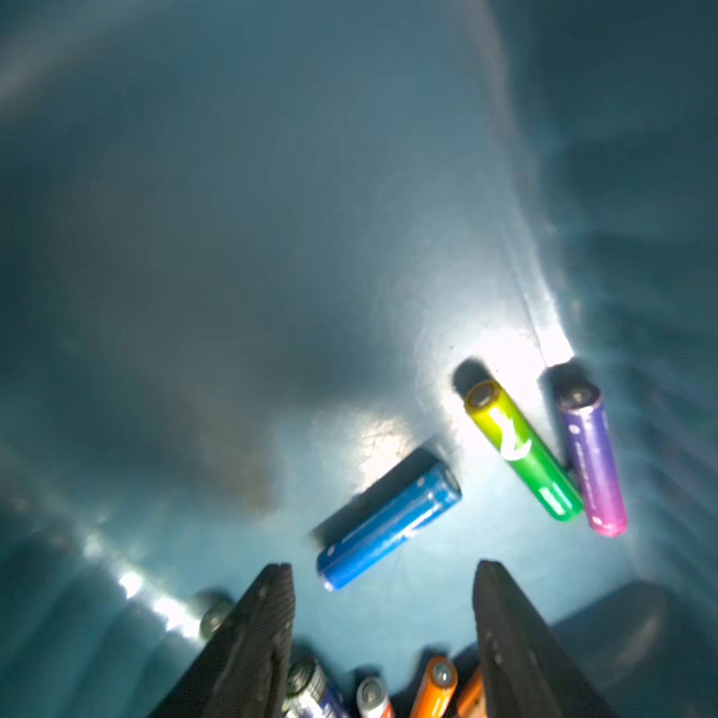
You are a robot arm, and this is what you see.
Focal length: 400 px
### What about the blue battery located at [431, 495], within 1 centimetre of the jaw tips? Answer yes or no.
No.

